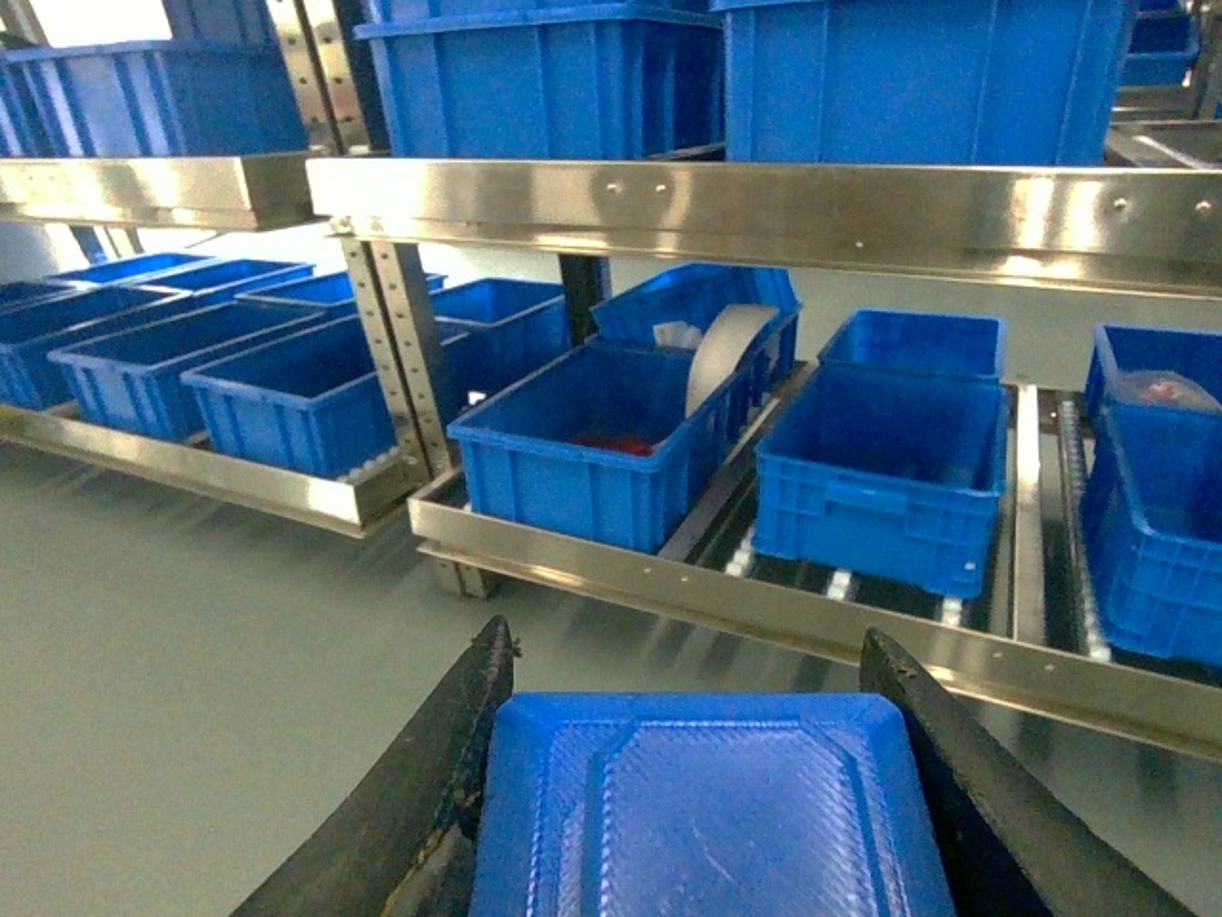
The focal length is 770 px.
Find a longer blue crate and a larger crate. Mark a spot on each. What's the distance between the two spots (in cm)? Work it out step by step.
Longer blue crate: at (634, 803), depth ≈ 6.8 cm
Larger crate: at (1131, 554), depth ≈ 89.9 cm
Difference across the image ≈ 60.3 cm
Depth difference = 89.9 - 6.8 = 83.1 cm
Straight-line distance = √(difference across the image² + depth difference²) = √(60.3² + 83.1²) = 102.7 cm
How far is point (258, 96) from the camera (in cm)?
117.5
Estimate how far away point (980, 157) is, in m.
0.672
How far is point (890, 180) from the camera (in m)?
0.697
